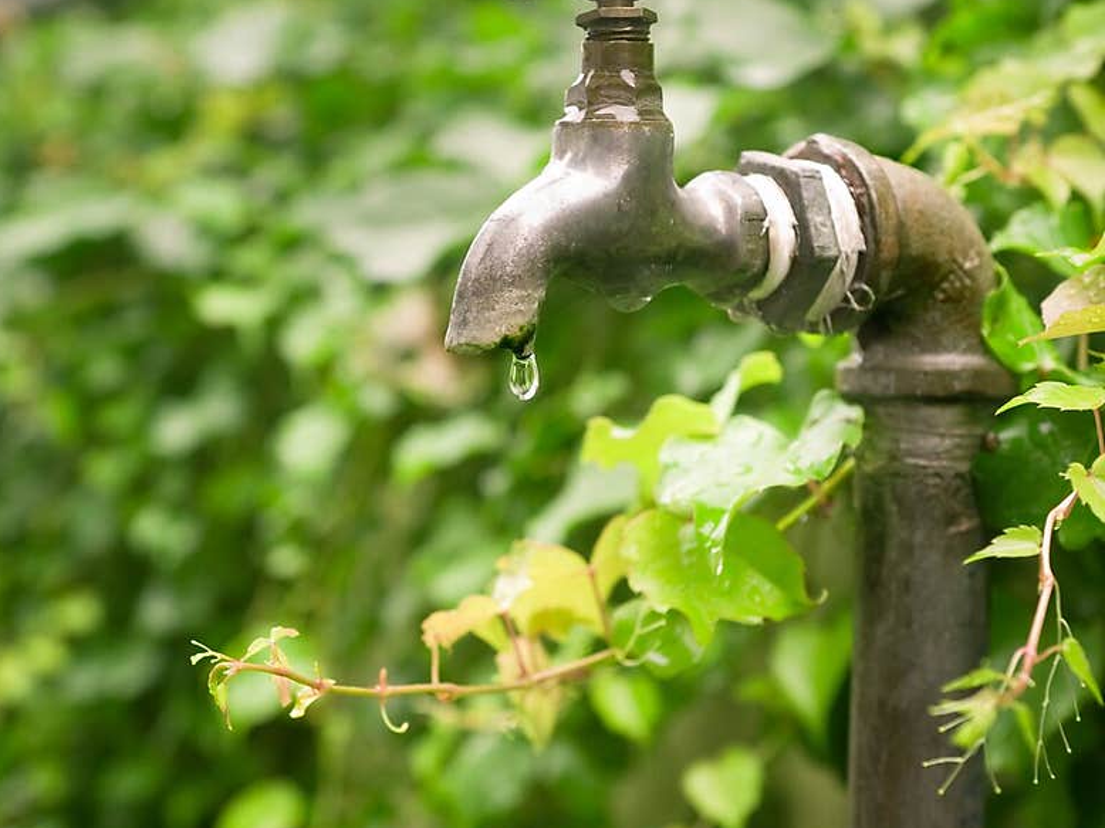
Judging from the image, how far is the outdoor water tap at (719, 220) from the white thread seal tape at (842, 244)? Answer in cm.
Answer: Straight line: 3.3 centimeters.
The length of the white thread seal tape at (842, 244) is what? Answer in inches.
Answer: 1.4 inches.
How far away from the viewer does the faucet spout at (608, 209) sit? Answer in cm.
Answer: The depth is 56.3 centimeters.
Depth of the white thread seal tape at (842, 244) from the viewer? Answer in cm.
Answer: Depth: 59.1 centimeters.
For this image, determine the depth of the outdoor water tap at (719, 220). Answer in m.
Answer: Around 0.580 meters.
